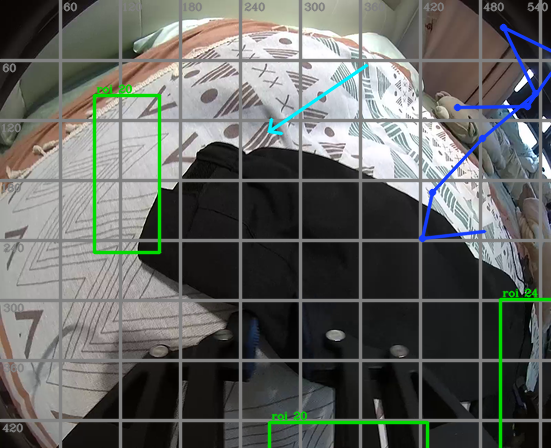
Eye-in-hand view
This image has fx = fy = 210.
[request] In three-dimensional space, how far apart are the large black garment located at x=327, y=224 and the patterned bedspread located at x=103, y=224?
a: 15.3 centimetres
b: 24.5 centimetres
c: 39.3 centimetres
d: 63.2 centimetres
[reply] a
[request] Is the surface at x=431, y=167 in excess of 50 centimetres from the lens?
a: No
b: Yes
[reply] a
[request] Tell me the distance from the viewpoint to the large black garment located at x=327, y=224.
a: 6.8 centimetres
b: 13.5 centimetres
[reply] b
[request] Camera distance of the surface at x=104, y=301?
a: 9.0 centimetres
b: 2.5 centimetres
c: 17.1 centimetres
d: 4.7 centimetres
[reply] a
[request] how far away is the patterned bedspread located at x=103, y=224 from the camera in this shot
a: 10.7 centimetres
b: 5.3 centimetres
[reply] a
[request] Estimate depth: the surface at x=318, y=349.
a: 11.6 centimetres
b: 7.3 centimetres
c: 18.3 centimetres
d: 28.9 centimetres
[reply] b
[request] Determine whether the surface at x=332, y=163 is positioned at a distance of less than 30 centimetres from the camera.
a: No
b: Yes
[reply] b
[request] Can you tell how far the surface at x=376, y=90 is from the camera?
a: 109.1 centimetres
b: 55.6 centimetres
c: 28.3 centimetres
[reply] c
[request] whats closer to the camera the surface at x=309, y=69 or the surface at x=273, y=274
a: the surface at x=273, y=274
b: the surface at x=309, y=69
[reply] a
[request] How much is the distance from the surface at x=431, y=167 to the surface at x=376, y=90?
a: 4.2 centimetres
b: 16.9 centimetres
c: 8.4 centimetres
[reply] b
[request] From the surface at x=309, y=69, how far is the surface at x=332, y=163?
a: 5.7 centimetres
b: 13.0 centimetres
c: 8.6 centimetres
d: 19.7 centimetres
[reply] b
